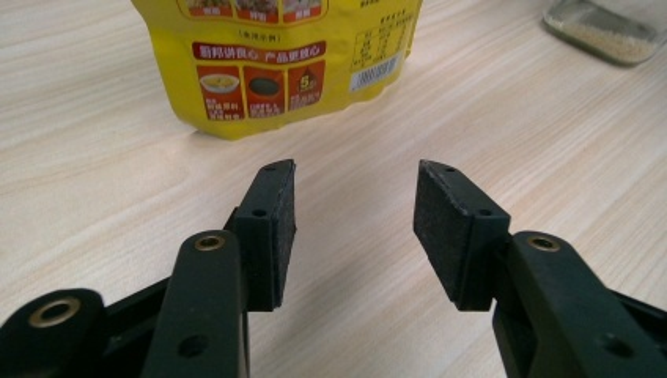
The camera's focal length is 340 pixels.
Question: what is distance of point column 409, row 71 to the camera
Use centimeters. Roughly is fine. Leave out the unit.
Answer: 20

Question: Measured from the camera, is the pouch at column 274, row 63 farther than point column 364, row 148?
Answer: No.

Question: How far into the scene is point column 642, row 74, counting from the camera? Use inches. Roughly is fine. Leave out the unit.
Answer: 9

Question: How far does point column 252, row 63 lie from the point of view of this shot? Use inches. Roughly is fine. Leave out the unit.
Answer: 5

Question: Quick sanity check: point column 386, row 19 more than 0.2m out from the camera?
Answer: No.

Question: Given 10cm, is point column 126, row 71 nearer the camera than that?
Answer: No.

